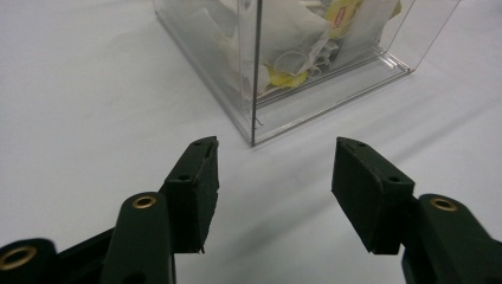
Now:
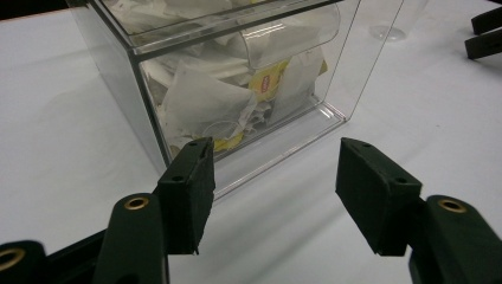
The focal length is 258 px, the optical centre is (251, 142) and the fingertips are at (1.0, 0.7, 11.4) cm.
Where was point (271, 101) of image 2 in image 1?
[341, 39]
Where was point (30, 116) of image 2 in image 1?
[94, 52]
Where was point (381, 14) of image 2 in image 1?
out of view
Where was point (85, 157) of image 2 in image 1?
[149, 91]
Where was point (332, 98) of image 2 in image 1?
[395, 50]
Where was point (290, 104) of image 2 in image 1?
[355, 49]
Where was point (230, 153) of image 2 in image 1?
[292, 93]
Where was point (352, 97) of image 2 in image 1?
[416, 52]
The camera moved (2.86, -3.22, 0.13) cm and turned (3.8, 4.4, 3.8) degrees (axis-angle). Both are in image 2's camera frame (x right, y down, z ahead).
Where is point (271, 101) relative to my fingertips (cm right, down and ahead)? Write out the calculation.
Match in image 1: (341, 39)
Lens distortion: small
With the camera's turn undone = (341, 39) rotated by (-3.8, -4.4, -3.8) degrees = (311, 56)
Disparity in y = 56 - 101 = -45 px
Pixels from centre = 56 - 142 = -86 px
Depth = (focal length * move down - pixels from centre * move ahead) / disparity = (258 * (-3.22) - (-86) * 0.13) / (-45) = (-830.76 - (-11.18)) / (-45) = -819.58 / (-45) = 18.2 cm
Right of the camera = (x - centre x) * depth / focal length = (271 - 251) * 18.2 / 258 = 1.4 cm
Down from the camera = (y - centre y) * depth / focal length = (101 - 142) * 18.2 / 258 = -2.9 cm
From the fingertips = (right, down, depth) - fingertips = (1.4, -2.9, 18.2) - (1.0, 0.7, 11.4) = (0.4, -3.6, 6.8) cm
Between the fingers? no
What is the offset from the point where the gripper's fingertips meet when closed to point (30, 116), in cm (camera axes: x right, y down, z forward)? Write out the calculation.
Match in image 1: (94, 52)
Lens distortion: small
With the camera's turn undone = (94, 52) rotated by (-3.8, -4.4, -3.8) degrees = (64, 78)
Disparity in y = 78 - 116 = -38 px
Pixels from centre = 78 - 142 = -64 px
Depth = (focal length * move down - pixels from centre * move ahead) / disparity = (258 * (-3.22) - (-64) * 0.13) / (-38) = (-830.76 - (-8.32)) / (-38) = -822.44 / (-38) = 21.6 cm
Right of the camera ≈ -18.7 cm
Down from the camera ≈ -2.2 cm
From the fingertips = (right, down, depth) - fingertips = (-18.7, -2.2, 21.6) - (1.0, 0.7, 11.4) = (-19.7, -2.9, 10.2) cm
Between the fingers? no
